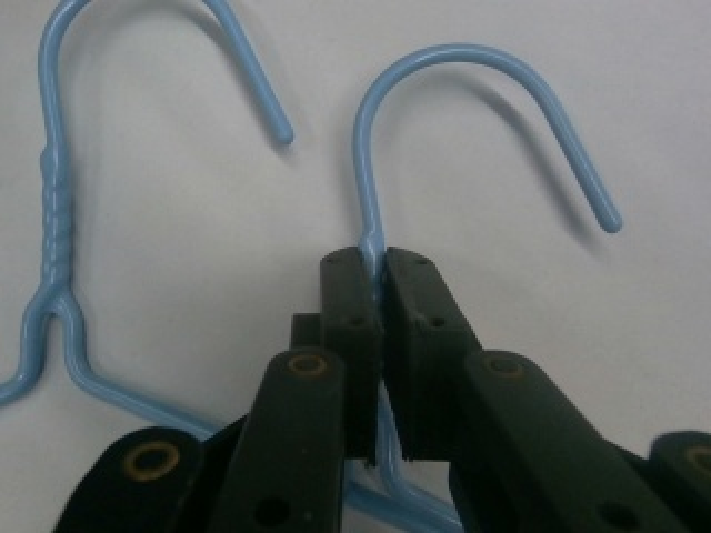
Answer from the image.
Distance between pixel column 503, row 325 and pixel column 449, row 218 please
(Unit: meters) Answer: I get 0.028 m.
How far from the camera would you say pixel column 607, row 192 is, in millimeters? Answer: That's 121 mm.
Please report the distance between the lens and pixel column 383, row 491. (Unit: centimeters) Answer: Estimated at 10.6 cm.
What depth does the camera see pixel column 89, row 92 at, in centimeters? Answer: Estimated at 11.7 cm.
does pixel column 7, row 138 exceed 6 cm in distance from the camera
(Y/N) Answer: Y
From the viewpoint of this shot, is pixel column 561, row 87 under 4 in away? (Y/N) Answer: N
